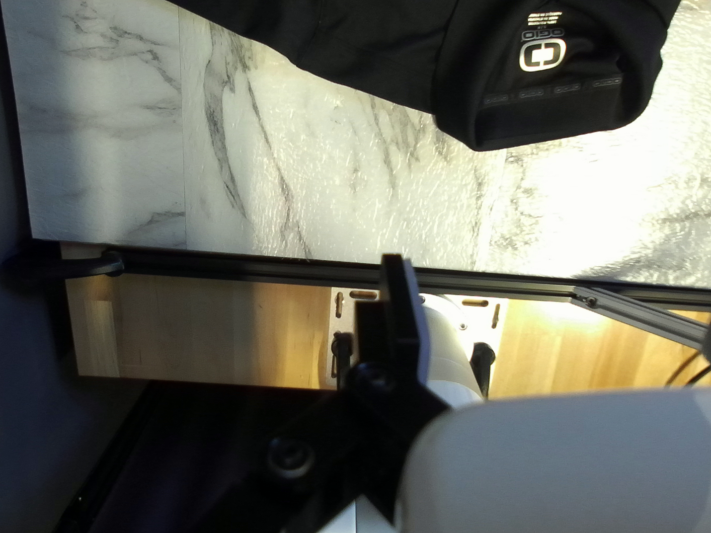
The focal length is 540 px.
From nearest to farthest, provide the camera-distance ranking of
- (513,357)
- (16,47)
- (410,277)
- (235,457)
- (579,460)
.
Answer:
(579,460) < (410,277) < (16,47) < (513,357) < (235,457)

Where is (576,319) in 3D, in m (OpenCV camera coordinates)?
(0.235, 0.056, 0.579)

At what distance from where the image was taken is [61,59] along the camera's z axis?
1.574 ft

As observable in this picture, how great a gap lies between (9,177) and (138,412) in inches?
18.81

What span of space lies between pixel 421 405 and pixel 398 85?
1.430 ft

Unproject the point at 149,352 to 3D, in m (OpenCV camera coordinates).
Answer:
(-0.233, 0.097, 0.596)

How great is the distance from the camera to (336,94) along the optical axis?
1.624 feet

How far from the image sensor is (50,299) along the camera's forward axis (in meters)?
0.598

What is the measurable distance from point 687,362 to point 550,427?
610mm

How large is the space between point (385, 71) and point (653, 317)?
0.336m

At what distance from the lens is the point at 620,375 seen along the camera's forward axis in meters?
0.604

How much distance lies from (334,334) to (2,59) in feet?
1.348

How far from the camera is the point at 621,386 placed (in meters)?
0.608

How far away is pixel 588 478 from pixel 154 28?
514 mm

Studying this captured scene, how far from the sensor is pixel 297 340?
59.1 centimetres

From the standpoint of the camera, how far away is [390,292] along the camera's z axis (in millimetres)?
122

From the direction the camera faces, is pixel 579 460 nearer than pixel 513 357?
Yes

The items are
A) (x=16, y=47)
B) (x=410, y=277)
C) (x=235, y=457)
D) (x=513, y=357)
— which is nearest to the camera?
(x=410, y=277)

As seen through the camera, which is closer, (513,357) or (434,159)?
(434,159)

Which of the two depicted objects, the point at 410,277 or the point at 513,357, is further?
the point at 513,357

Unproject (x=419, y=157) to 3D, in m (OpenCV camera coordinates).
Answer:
(0.061, -0.104, 0.516)

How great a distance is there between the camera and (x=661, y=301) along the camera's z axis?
56.1 centimetres

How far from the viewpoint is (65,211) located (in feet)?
1.737
